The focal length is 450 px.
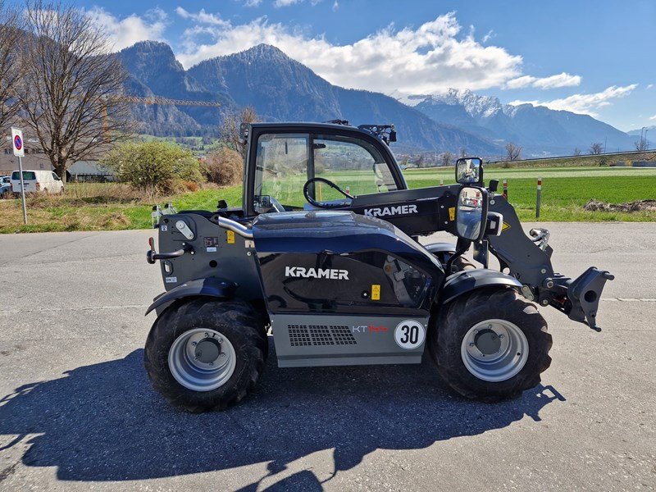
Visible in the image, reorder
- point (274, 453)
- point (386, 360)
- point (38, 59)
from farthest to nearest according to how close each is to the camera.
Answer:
point (38, 59) > point (386, 360) > point (274, 453)

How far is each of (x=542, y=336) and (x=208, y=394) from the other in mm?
2575

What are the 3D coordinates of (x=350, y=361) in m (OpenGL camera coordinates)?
(0.17, -0.89, -3.47)

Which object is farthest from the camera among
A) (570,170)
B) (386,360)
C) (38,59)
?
(570,170)

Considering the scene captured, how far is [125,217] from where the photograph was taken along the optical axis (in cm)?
1537

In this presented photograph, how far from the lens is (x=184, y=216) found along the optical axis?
389 centimetres

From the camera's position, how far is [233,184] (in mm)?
33812

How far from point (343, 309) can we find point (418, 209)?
1.55 metres

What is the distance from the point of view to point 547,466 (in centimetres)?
275

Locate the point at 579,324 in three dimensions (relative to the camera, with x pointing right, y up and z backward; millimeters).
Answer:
(2927, -912, -5234)

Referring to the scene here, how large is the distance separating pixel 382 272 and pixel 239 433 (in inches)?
60.3

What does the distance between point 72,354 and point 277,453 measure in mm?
2890

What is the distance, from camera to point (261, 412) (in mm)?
3404

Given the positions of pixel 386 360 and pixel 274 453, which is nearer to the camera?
pixel 274 453

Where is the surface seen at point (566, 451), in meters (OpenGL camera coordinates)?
(1.53, -1.32, -2.89)

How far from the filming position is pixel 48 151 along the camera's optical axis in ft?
92.9

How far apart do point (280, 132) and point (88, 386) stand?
2.95m

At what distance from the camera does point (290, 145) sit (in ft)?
15.4

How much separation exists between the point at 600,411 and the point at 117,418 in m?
3.62

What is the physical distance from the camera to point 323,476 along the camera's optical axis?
8.83 feet

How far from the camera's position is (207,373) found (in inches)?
139

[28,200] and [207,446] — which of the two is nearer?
[207,446]

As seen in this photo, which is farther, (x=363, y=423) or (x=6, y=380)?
(x=6, y=380)
